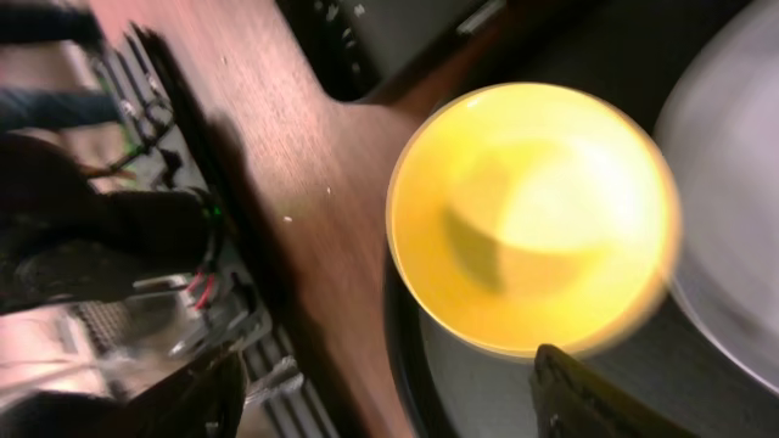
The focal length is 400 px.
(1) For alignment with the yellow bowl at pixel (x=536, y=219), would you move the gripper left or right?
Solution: Right
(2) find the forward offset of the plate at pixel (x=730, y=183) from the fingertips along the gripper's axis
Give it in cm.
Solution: About 9.5 cm
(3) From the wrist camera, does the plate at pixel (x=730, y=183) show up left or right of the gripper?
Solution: Right
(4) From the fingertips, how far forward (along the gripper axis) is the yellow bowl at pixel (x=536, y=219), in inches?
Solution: About 4.8 in
